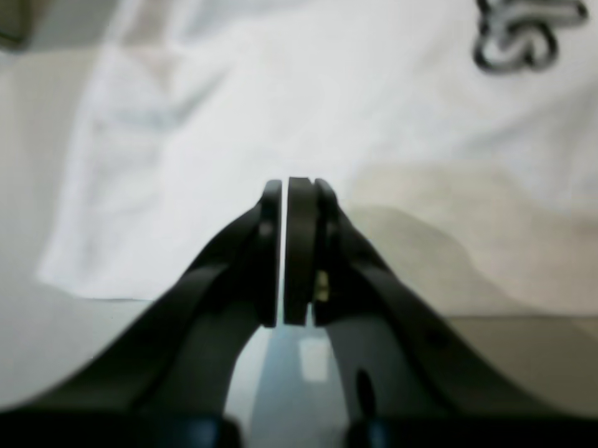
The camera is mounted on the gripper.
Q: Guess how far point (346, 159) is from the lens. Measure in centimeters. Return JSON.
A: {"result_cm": 14.3}
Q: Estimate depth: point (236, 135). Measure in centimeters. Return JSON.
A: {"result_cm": 17.0}
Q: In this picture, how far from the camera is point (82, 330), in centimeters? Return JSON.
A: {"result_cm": 19.8}
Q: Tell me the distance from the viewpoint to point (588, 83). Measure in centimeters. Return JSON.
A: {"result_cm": 10.8}
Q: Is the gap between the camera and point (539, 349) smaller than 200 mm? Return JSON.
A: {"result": true}
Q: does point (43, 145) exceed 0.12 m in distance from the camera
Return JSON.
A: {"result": true}
